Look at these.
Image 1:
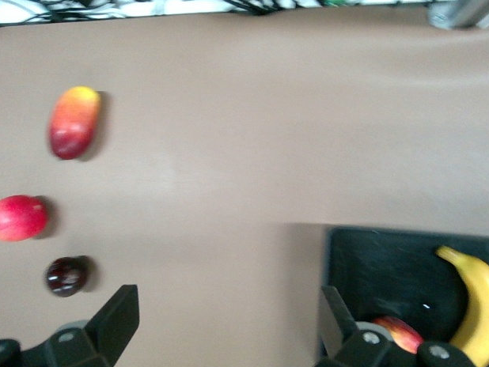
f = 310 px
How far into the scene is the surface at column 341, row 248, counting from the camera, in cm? About 45.2 centimeters.
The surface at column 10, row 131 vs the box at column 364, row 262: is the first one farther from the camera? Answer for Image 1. Yep.
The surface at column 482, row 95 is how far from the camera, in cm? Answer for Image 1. About 42.6 centimeters.
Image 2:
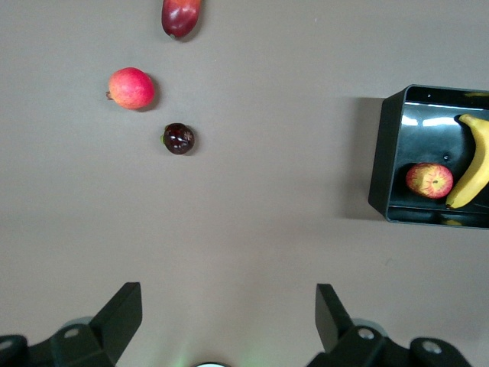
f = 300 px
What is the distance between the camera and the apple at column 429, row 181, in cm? About 55.3 centimeters.
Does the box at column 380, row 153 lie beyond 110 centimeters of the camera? Nope.
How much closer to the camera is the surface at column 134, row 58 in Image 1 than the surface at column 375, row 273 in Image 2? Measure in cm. 15.1 centimeters.
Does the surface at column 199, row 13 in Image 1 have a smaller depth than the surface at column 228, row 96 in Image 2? Yep.
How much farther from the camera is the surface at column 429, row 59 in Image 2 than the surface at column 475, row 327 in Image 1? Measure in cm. 19.5 centimeters.
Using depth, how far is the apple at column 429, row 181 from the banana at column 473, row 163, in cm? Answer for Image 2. About 12.6 centimeters.
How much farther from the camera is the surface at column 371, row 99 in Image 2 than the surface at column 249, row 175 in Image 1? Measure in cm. 12.0 centimeters.
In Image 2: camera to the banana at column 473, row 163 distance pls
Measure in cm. About 59.4 centimeters.
